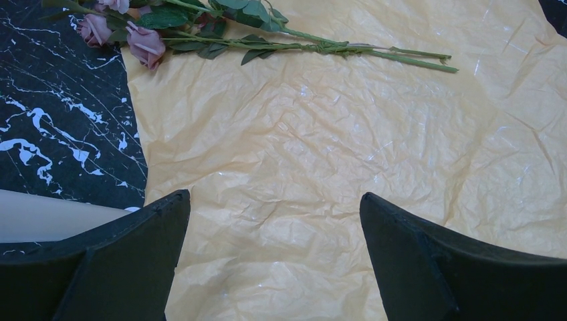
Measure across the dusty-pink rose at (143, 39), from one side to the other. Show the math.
Real span ≈ 3.4 cm
Edges: (136, 57), (149, 29)
Span in the image = √((149 − 136)² + (57 − 29)²) = 31 px
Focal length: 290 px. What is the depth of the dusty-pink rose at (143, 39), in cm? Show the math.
Distance = focal length × real span ÷ span in the image = 290 × 3.4 ÷ 31 = 31.8 cm
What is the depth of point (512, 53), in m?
0.363
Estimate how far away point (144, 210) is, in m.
0.111
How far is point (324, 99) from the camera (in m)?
0.351
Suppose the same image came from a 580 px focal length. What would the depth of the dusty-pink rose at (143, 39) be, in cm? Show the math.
Distance = focal length × real span ÷ span in the image = 580 × 3.4 ÷ 31 = 63.6 cm
